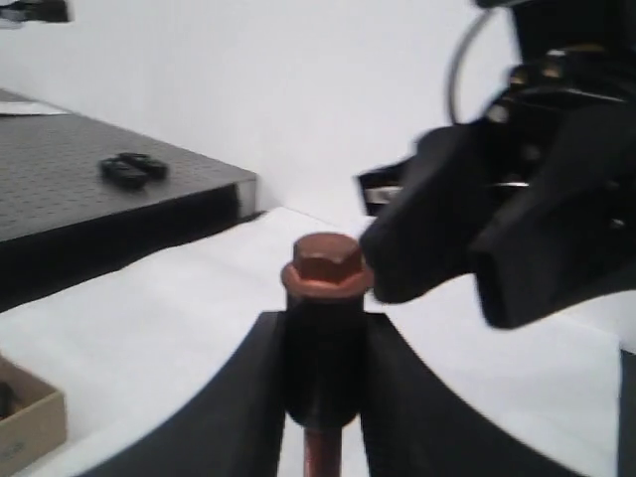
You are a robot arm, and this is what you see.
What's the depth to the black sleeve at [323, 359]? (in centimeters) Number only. 10.4
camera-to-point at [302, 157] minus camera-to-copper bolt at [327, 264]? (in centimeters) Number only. 77.3
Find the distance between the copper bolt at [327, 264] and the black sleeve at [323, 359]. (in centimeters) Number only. 2.1
